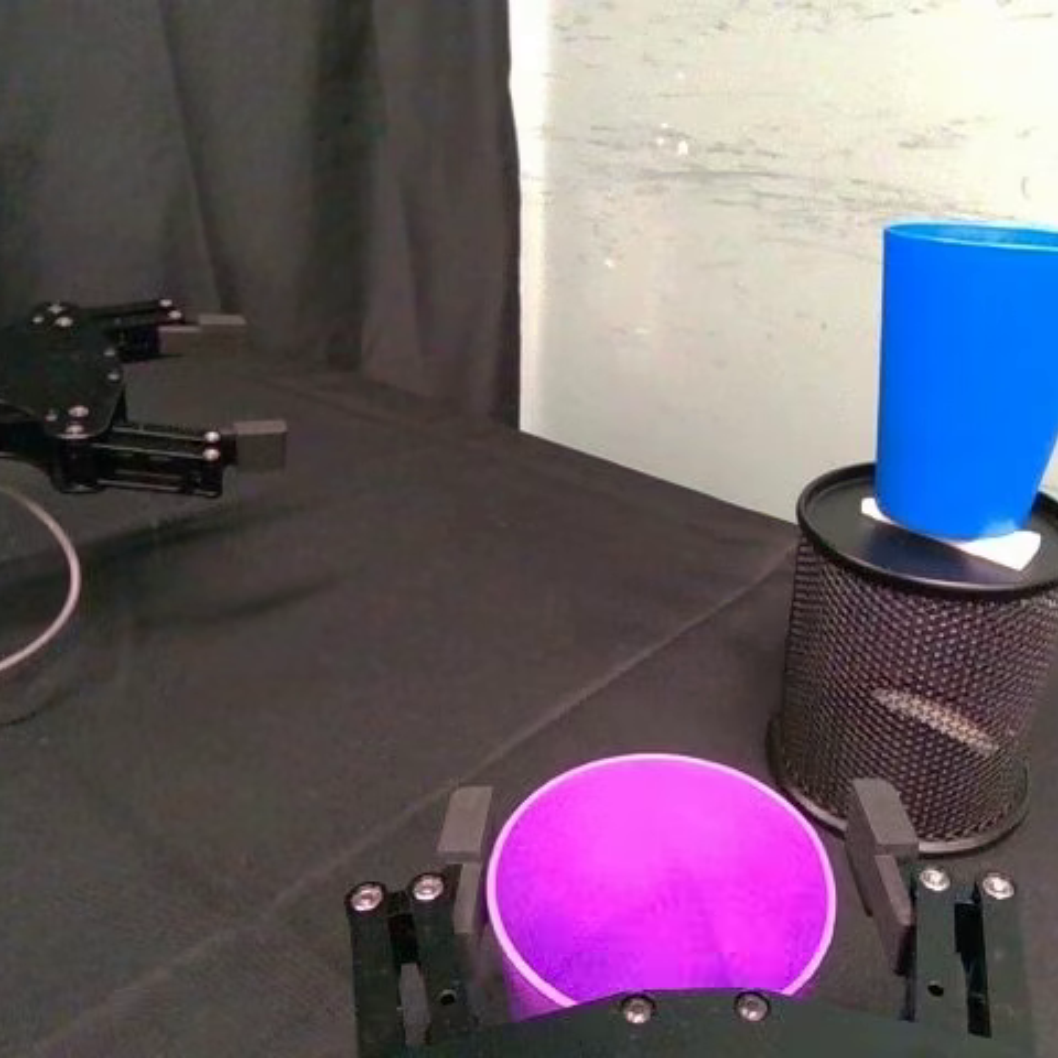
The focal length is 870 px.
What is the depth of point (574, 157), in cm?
88.0
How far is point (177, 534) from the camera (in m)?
0.457
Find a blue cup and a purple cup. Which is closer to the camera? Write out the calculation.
Blue cup: at (992, 309), depth ≈ 21.2 cm
Purple cup: at (655, 871), depth ≈ 16.9 cm
Compare the depths: 16.9 < 21.2
Closer to the camera: purple cup
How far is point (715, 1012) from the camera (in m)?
0.102
